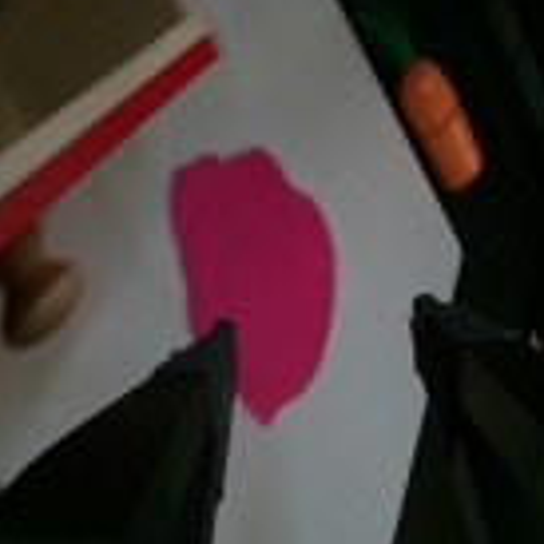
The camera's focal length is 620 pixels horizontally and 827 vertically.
What's the z-distance of the small orange toy at (430, 117) from the camera? Give it in centimeters. Reply in plain English.
From the lens, the small orange toy at (430, 117) is about 34.8 centimeters away.
Is the spot at pixel (339, 256) or the spot at pixel (228, 160) the nearer one? Reply in plain English.
Comparing the spot at pixel (339, 256) and the spot at pixel (228, 160), the smaller distance from the camera belongs to the spot at pixel (228, 160).
Tell me the distance from the viewpoint to the spot at pixel (474, 478). Give it in centimeters. Reply in plain English.
From the viewpoint of this photo, the spot at pixel (474, 478) is 11.7 centimeters away.
Is the spot at pixel (188, 418) less than 5 centimeters away from where the picture was taken?
No
What's the length of the vector from the spot at pixel (89, 490) to the small orange toy at (430, 117)? Give it in centimeters. Reply in plain English.
The distance of the spot at pixel (89, 490) from the small orange toy at (430, 117) is about 30.2 centimeters.
